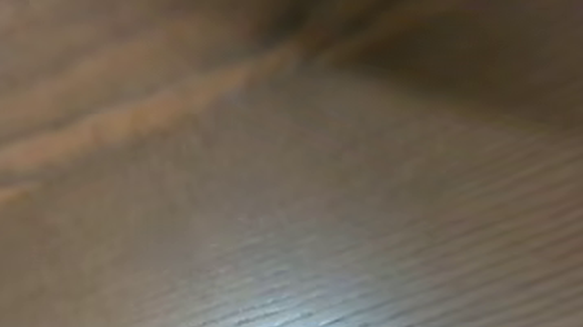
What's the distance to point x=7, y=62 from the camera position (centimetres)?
23.9 cm
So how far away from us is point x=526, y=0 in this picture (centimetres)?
21.2 cm
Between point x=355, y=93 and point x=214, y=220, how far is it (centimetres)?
7.9 cm
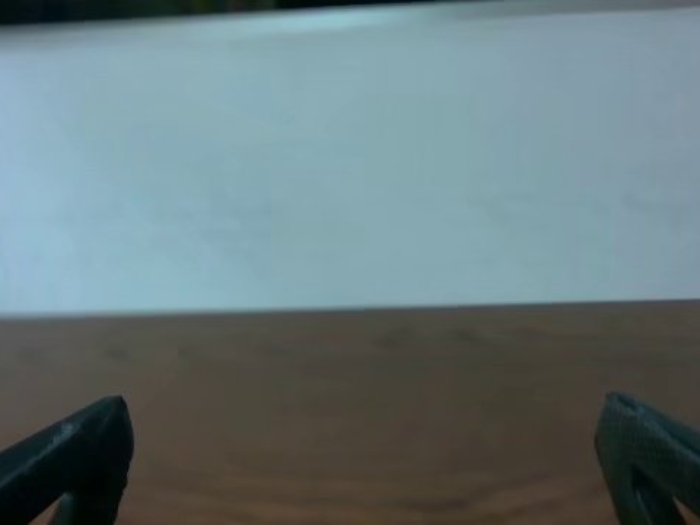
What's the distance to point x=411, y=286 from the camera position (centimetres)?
62.1 cm
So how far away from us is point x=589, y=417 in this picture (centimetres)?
41.2 cm
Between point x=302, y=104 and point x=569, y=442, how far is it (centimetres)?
44.0 cm
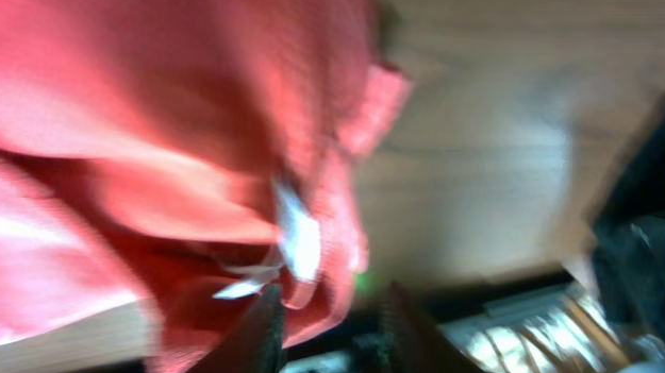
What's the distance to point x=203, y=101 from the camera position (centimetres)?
14.2 cm
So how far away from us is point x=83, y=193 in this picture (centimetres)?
15.2 cm
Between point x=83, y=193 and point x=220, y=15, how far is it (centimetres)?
10.0 cm
